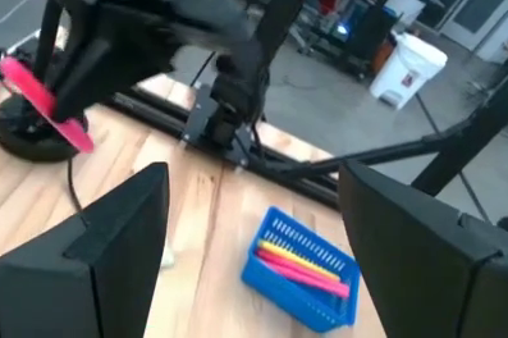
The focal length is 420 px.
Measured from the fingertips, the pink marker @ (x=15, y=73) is 0.176 meters away.
